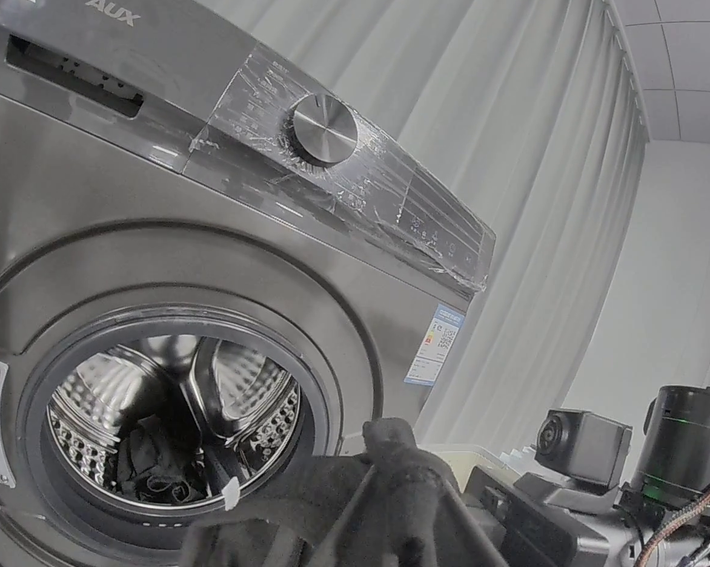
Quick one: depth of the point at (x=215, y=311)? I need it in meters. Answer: 0.260m
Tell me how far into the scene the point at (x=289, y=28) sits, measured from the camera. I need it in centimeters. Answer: 59.5cm
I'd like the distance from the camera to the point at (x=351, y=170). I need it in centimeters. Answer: 27.8cm
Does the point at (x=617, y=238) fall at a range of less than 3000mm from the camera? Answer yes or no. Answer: Yes
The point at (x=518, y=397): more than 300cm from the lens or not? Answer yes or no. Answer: No
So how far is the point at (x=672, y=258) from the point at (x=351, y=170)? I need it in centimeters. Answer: 284.5cm
